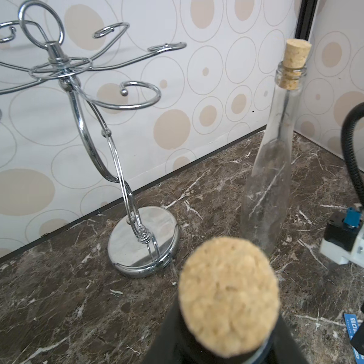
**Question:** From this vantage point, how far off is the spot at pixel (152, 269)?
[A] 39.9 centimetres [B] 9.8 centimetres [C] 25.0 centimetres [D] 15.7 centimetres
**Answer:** A

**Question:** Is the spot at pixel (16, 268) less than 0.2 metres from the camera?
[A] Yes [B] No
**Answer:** B

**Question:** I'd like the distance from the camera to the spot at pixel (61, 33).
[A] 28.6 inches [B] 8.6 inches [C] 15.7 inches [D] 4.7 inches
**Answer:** B

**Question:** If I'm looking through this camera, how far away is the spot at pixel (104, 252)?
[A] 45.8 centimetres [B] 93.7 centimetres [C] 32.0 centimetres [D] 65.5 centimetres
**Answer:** A

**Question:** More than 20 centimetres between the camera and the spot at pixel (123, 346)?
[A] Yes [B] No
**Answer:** A

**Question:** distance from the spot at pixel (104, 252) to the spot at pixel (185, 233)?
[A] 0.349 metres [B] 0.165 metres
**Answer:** B

